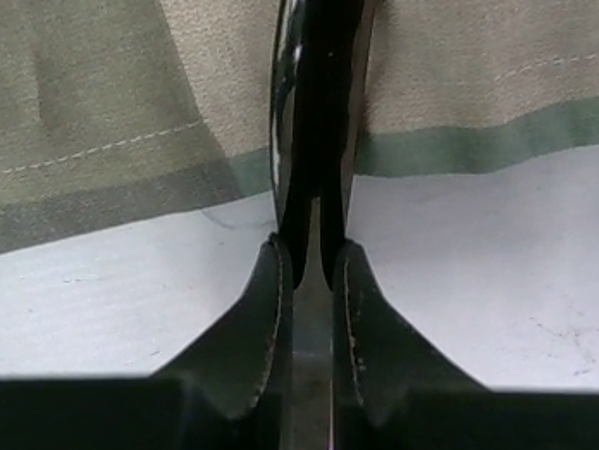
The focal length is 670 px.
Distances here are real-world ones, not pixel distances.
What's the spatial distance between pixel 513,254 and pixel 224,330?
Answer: 83 millimetres
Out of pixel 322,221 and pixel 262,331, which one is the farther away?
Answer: Pixel 322,221
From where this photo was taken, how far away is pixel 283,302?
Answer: 107 millimetres
